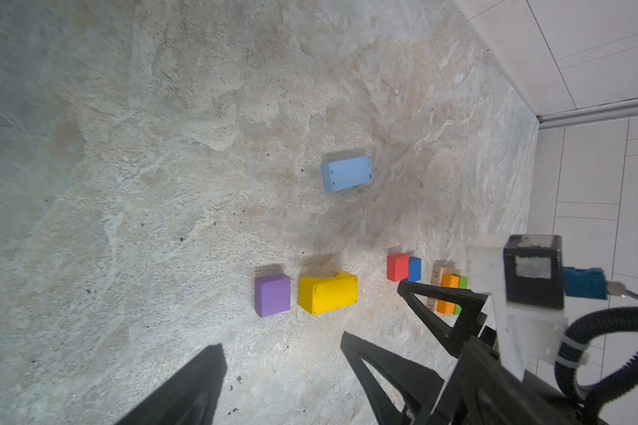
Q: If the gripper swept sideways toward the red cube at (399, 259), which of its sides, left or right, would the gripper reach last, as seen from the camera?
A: right
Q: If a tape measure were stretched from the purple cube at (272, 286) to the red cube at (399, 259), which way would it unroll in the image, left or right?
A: right
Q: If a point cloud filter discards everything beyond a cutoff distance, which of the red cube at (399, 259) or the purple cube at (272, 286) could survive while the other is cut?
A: the purple cube
